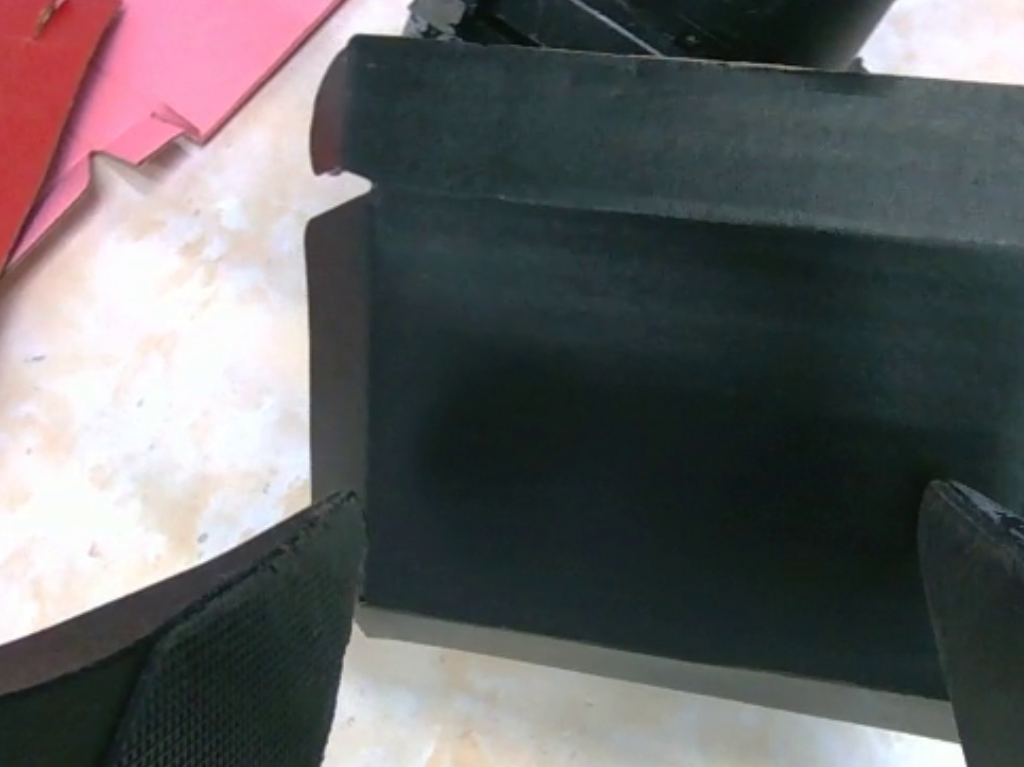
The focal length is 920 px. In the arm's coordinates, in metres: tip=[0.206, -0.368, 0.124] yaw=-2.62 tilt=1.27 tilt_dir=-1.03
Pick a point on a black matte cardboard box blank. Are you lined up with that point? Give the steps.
Black matte cardboard box blank: at (709, 308)
Going straight down, the gripper lands at: (652, 532)
Gap right in the picture ≈ 0.011 m
Gap up in the picture ≈ 0.029 m
Picture right, in the arm's axes = (cos(yaw), sin(yaw)) = (cos(-2.62), sin(-2.62)) = (-0.867, -0.498)
Picture up, in the arm's axes = (-sin(yaw), cos(yaw)) = (0.498, -0.867)
Move = gap right × picture right + gap up × picture up = 0.011 × (-0.867, -0.498) + 0.029 × (0.498, -0.867) = (0.005, -0.031) m
Target = tip + move = (0.206, -0.368) + (0.005, -0.031) = (0.211, -0.399) m
Length of the move = √(0.005² + (-0.031)²) = 0.031 m
Lined up (within 0.02 m)? 0.031 ≥ 0.02, so no
